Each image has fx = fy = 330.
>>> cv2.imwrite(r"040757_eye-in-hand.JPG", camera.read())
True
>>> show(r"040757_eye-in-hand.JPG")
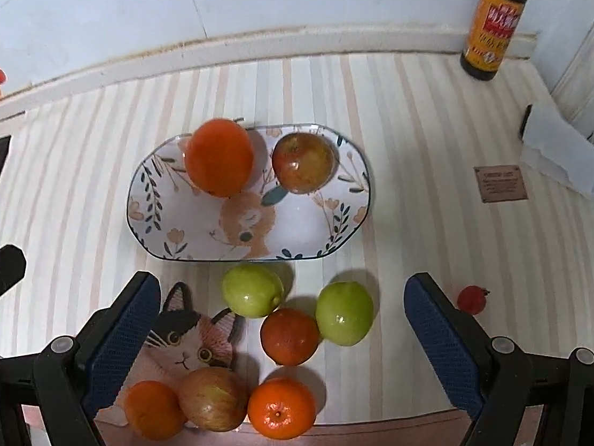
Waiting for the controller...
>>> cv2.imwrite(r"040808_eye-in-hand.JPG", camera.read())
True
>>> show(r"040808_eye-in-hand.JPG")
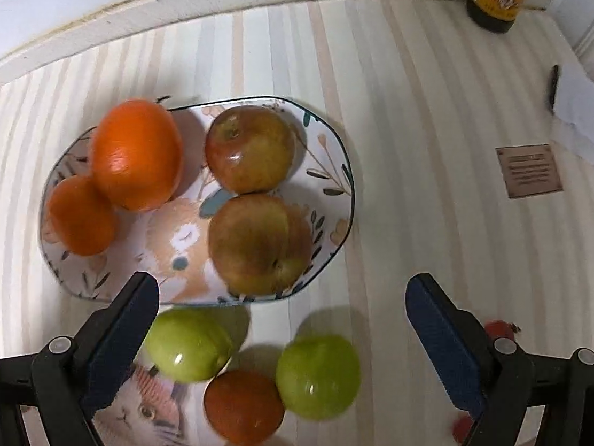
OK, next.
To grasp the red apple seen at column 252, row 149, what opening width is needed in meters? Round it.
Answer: I'd estimate 0.06 meters.
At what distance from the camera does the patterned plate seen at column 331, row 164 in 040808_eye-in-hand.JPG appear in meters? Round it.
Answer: Roughly 0.24 meters from the viewpoint.
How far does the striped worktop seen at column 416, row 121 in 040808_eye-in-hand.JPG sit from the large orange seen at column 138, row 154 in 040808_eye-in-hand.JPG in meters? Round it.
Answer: Around 0.23 meters.
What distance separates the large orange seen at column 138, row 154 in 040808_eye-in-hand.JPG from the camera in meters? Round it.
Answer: 0.21 meters from the camera.
